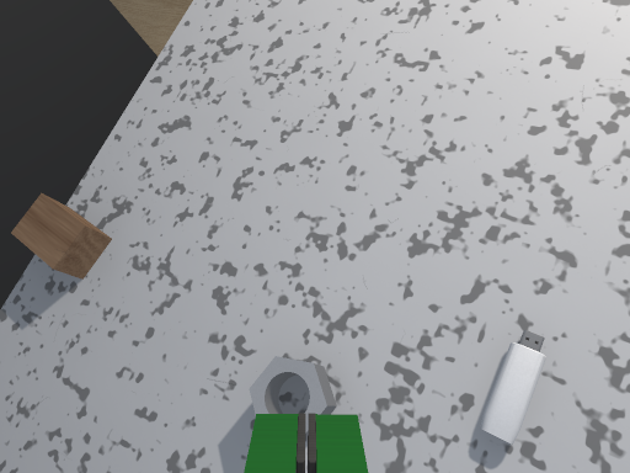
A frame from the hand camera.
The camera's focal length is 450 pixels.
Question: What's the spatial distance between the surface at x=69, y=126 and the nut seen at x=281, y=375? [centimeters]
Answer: 55.5 cm.

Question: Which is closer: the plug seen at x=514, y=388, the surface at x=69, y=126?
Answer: The plug seen at x=514, y=388.

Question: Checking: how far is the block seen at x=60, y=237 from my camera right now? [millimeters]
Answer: 261 mm.

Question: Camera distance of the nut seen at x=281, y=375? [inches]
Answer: 8.1 in.

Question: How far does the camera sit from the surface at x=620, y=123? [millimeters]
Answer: 213 mm.

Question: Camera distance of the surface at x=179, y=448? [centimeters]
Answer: 22.0 cm.

